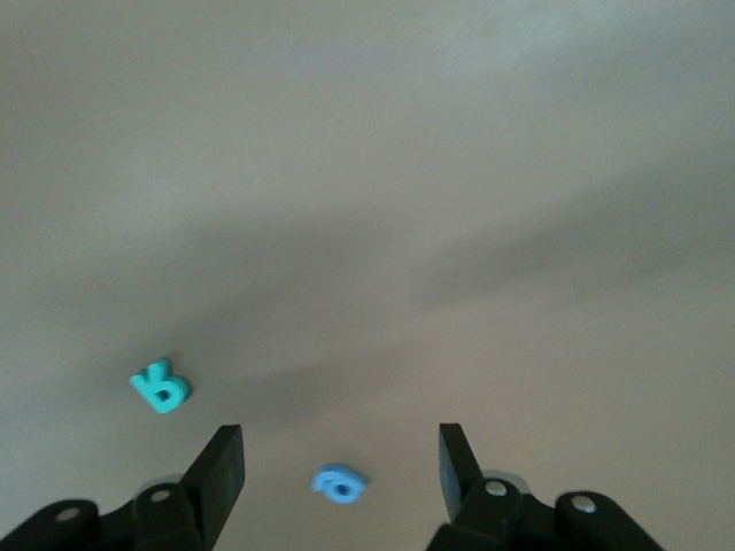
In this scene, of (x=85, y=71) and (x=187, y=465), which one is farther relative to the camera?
(x=187, y=465)

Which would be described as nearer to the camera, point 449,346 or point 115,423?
point 449,346

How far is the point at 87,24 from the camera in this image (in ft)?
0.796

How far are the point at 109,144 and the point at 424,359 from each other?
235 millimetres

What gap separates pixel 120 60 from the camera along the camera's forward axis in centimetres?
24.7

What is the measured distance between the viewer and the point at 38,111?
25.7 cm

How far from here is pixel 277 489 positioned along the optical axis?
0.334 meters

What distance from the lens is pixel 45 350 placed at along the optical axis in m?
0.305

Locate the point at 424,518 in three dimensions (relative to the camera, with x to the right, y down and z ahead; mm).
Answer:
(41, 184, 337)

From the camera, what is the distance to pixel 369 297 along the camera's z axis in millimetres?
283

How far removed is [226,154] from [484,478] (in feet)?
0.728

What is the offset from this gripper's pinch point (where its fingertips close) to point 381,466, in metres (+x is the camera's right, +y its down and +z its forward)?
(0.019, 0.079, 0.160)

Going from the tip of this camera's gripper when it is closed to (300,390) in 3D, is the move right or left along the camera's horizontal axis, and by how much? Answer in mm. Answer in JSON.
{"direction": "left", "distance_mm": 37}

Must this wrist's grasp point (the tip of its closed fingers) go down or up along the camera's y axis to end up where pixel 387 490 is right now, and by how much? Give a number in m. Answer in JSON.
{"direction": "down", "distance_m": 0.100}

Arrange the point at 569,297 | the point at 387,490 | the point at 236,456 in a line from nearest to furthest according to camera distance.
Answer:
the point at 236,456 < the point at 569,297 < the point at 387,490

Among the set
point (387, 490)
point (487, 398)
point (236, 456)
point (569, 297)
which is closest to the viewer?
point (236, 456)

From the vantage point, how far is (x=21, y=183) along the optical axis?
0.885ft

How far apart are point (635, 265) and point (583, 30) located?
139mm

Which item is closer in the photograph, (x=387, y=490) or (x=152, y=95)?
(x=152, y=95)

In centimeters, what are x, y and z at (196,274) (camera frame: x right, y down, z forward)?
(-11.1, -0.2, 28.3)

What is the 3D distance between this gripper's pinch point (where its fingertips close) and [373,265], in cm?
13.2

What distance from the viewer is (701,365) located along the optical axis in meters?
0.289

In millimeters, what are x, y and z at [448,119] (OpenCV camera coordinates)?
(44, -89, 250)

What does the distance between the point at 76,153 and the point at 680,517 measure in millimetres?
482

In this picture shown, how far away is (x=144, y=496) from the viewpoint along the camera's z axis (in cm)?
10.9

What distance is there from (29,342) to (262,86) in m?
0.239

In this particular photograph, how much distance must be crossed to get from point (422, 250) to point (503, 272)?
53mm
